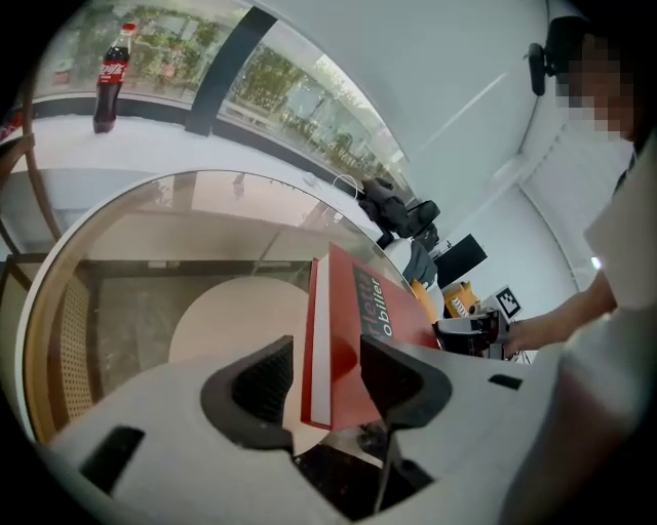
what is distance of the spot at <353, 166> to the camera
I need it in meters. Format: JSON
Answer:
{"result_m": 0.793}
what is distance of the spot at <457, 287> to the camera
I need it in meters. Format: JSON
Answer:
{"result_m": 2.321}
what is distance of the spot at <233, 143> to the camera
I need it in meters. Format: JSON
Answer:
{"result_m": 0.385}
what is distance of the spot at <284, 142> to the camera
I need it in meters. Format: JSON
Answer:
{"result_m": 0.532}
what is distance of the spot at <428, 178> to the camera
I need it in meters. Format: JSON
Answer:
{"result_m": 0.886}
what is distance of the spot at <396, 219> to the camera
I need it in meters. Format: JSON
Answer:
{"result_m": 0.799}
